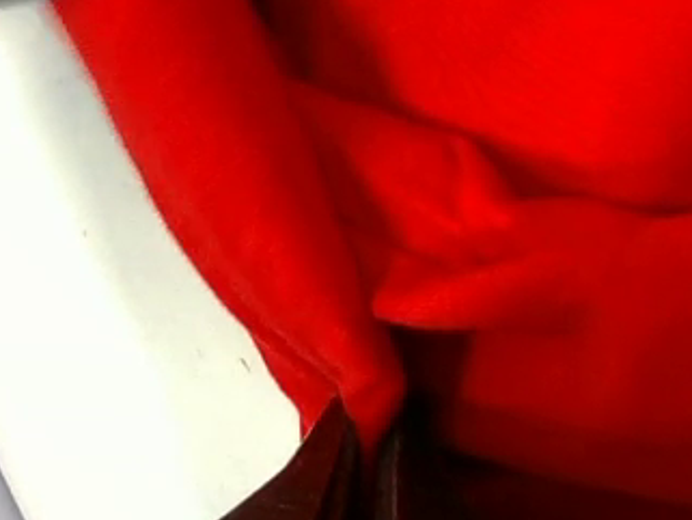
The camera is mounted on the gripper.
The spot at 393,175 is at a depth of 11.9 cm.
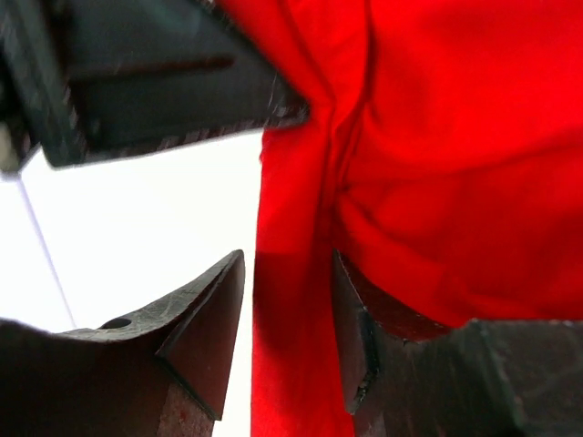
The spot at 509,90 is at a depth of 9.9 cm.
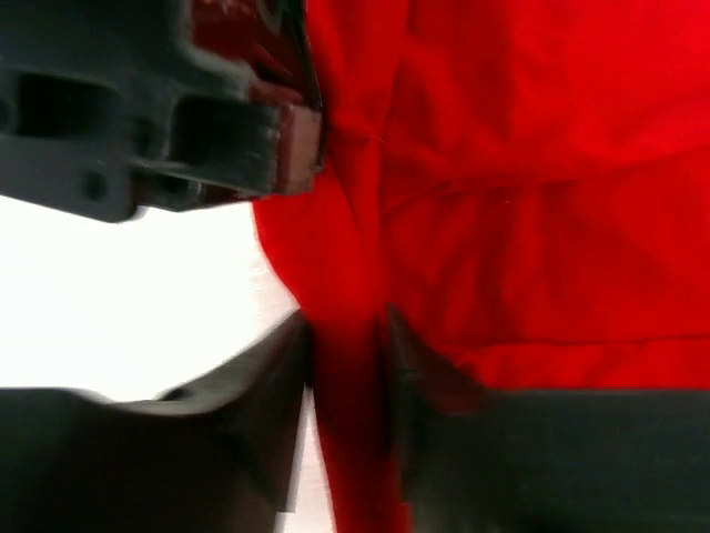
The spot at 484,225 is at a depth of 15.5 cm.
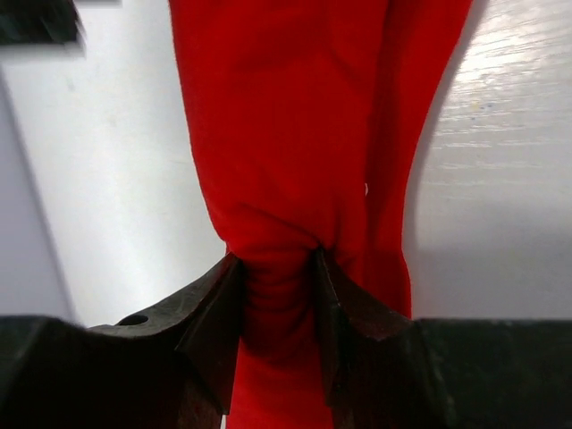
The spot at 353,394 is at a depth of 6.2 cm.
